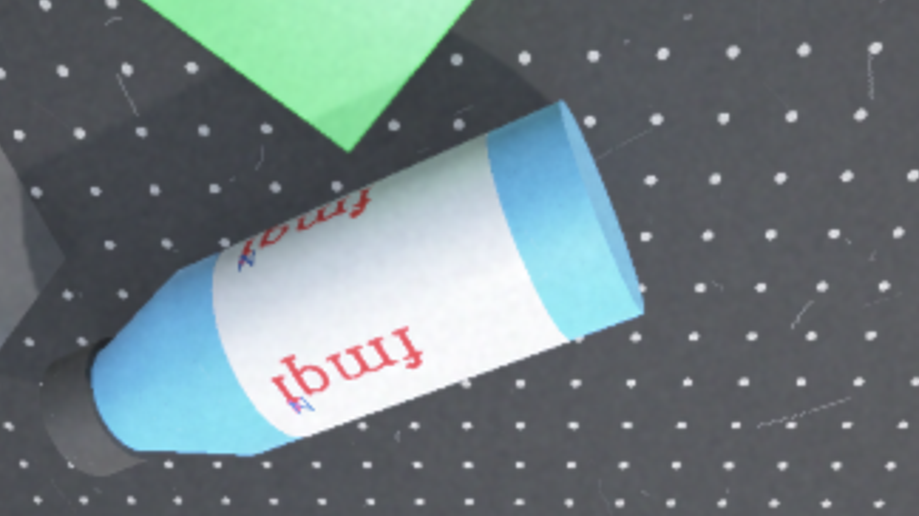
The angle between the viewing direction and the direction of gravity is 30°.
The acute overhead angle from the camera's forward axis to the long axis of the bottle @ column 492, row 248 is 62°.
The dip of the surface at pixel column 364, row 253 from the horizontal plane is 50°.
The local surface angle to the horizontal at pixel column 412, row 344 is 2°.
